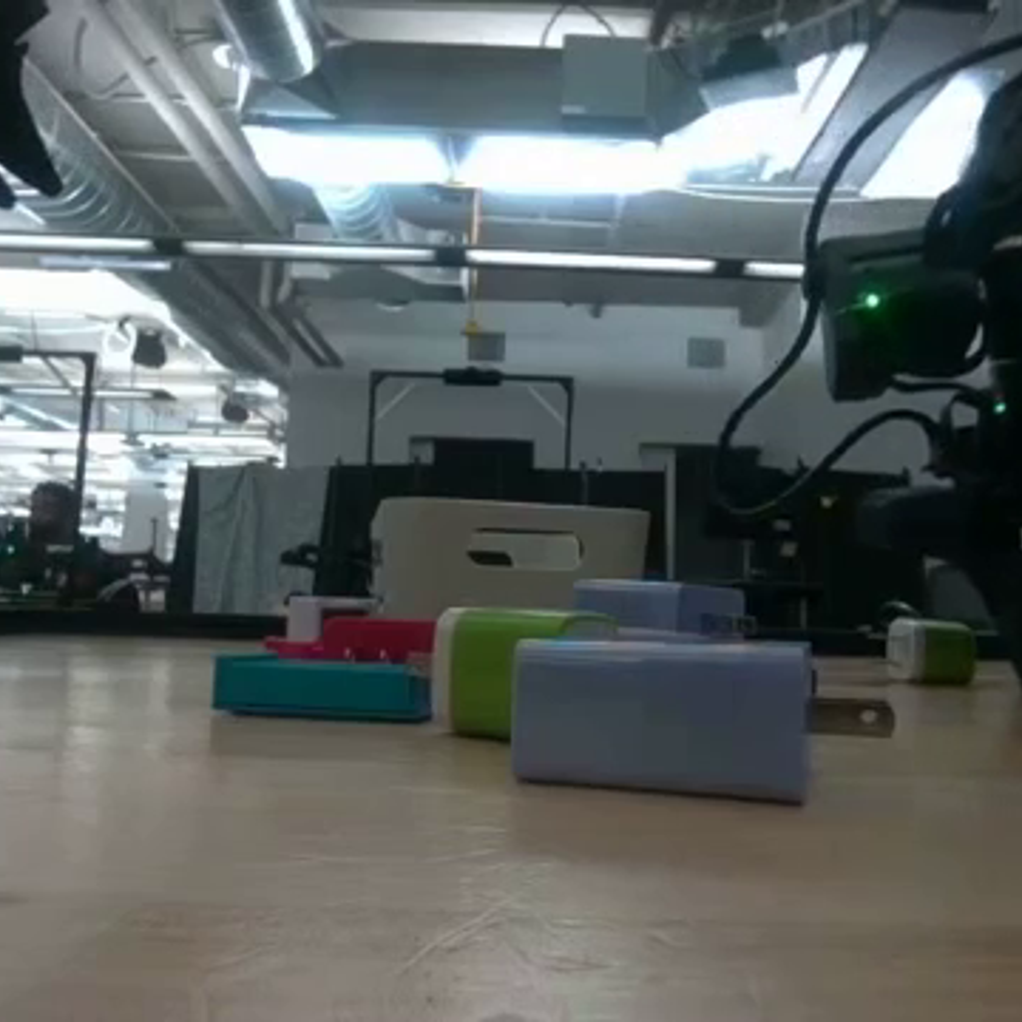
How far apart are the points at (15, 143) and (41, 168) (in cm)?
2.0
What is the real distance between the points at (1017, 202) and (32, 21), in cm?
47.5
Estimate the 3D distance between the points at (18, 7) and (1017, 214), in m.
0.483
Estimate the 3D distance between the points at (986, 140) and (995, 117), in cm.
1.1
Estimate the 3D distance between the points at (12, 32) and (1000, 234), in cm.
48.6
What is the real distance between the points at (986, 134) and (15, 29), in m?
0.458
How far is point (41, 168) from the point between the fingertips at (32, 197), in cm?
3.3
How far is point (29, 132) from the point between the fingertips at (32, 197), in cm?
4.7
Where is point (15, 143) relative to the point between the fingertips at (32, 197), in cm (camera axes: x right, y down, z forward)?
1.5, -1.5, -4.3
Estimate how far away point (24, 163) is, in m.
0.509
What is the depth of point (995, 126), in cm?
41.8
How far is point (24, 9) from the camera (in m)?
0.447
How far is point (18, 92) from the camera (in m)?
0.496
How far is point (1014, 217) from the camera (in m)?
0.431
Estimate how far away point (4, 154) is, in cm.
49.7
